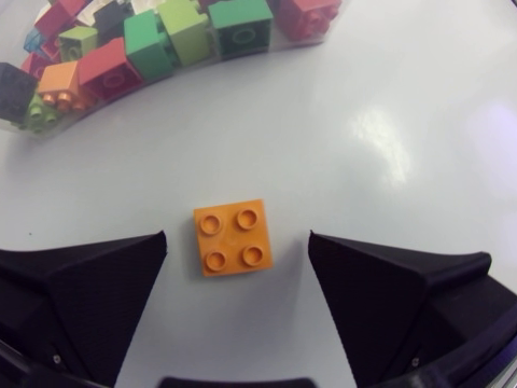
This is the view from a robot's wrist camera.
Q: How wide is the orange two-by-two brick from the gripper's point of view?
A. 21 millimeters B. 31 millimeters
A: B
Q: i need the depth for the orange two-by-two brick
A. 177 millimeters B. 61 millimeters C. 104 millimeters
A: C
